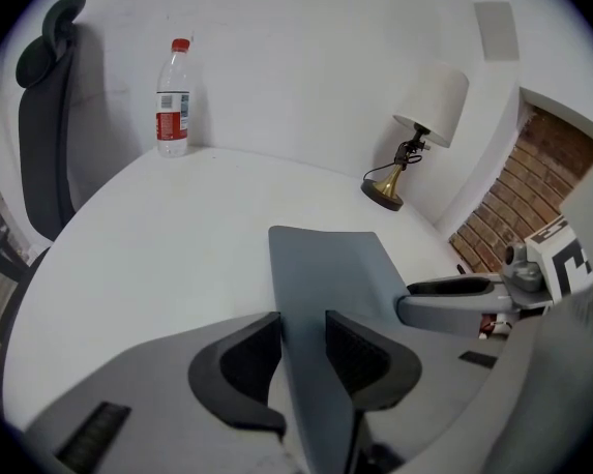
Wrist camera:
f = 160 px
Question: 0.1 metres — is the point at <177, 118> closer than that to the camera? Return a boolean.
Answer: False

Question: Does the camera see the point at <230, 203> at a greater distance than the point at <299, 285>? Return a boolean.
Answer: True

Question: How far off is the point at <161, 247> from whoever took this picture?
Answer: 0.13 metres

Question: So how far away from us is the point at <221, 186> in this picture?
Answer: 0.23 metres

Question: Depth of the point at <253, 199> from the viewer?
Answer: 0.23 metres

